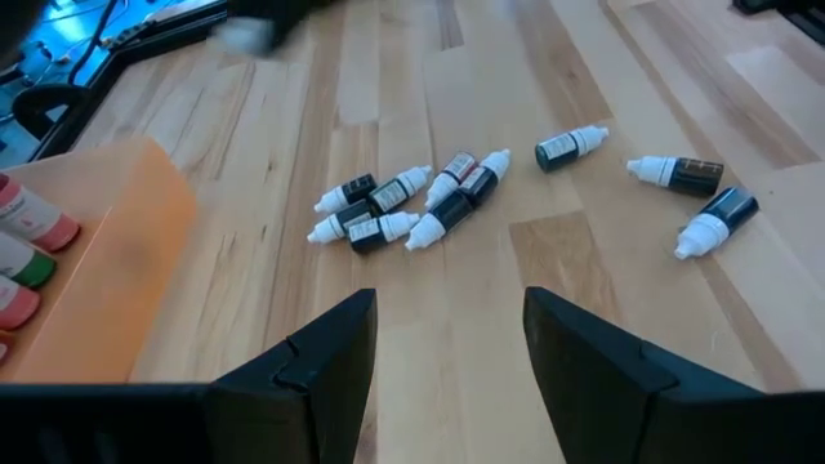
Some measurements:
Query: Suppose someone rolled the white cap seen at column 428, row 231 directly at the small vial seen at column 731, row 208. Would it head toward the right or left of the photo?
Result: right
Query: Suppose a toy car drives from the small vial seen at column 731, row 208 straight to the photo's left side. Does it have to cross the middle of the photo?
Result: yes
